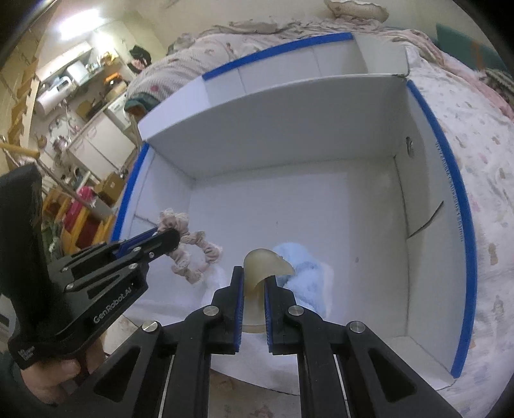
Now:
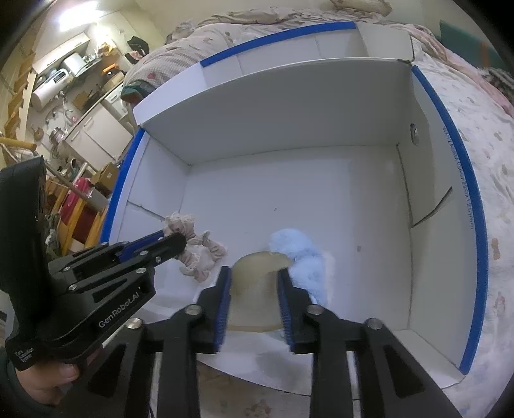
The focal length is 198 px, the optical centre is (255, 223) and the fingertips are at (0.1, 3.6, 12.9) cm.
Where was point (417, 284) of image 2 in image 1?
[413, 293]
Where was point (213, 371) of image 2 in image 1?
[220, 376]
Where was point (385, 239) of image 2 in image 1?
[381, 251]
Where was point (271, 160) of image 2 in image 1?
[272, 175]
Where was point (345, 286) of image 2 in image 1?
[344, 296]
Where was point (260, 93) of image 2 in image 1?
[261, 112]
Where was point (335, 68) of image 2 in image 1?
[332, 86]
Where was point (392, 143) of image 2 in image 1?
[389, 155]
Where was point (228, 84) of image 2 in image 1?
[230, 102]
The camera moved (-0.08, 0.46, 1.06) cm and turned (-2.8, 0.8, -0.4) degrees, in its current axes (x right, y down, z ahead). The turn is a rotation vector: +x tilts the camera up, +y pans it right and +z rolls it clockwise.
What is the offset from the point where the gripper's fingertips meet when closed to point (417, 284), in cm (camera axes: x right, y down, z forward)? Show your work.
In image 1: (413, 293)
Lens distortion: too large to triangulate
Estimated depth ~ 13.6 cm
Right of the camera ~ 15.5 cm
Down from the camera ~ 5.8 cm
From the fingertips = (right, down, depth) - fingertips = (15.5, 5.8, 13.6) - (0.1, 3.6, 12.9) = (15.4, 2.2, 0.7) cm
Would the fingertips close on that exact spot? no
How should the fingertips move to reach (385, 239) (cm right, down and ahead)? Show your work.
In image 1: (381, 251)
Lens distortion: too large to triangulate
Estimated depth ~ 17.3 cm
Right of the camera ~ 13.4 cm
Down from the camera ~ 1.7 cm
From the fingertips = (right, down, depth) - fingertips = (13.4, 1.7, 17.3) - (0.1, 3.6, 12.9) = (13.3, -1.9, 4.4) cm
Would the fingertips close on that exact spot? no
